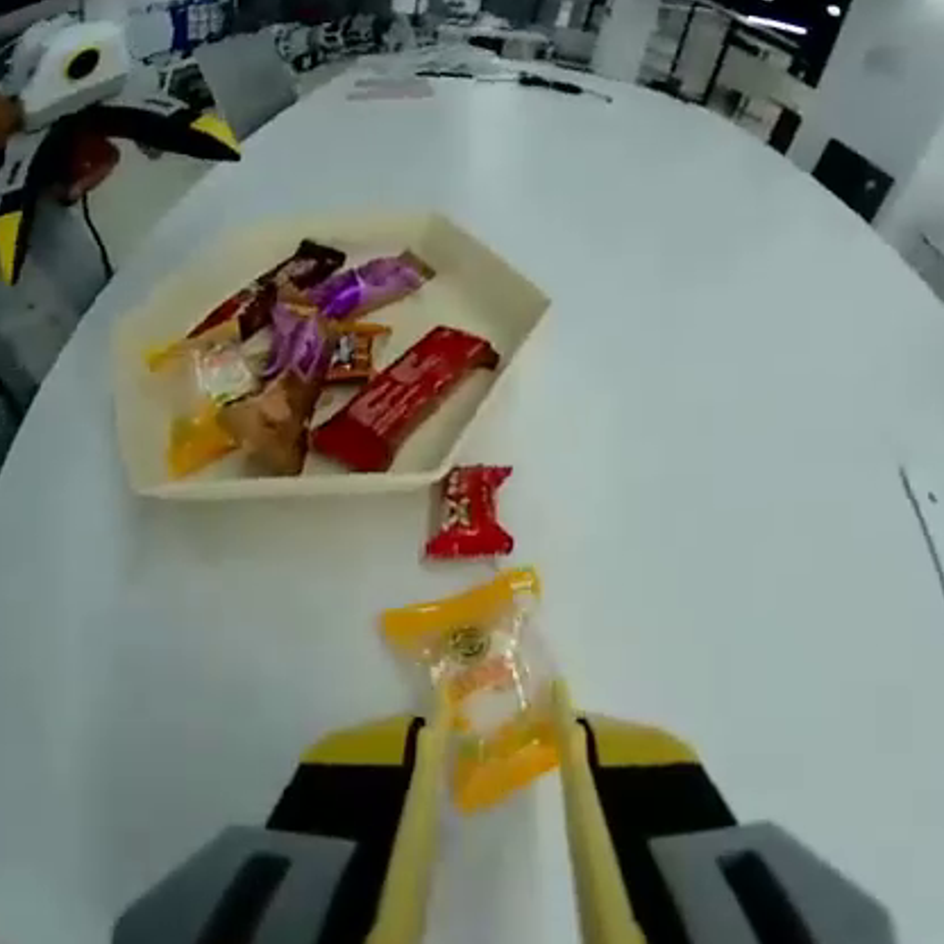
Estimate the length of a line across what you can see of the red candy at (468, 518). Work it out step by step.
True size: about 3.4 cm
Edges: (468, 468), (468, 557)
Size in the image = 557 - 468 = 89 px
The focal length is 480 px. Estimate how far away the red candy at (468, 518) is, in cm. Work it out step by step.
Depth = focal length * true size / size in the image = 480 * 3.4 / 89 = 18.3 cm
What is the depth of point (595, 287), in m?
0.282
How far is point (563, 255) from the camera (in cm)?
29.7
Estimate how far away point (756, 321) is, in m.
0.301
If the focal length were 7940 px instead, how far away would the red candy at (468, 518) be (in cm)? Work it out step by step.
Depth = focal length * true size / size in the image = 7940 * 3.4 / 89 = 303.3 cm
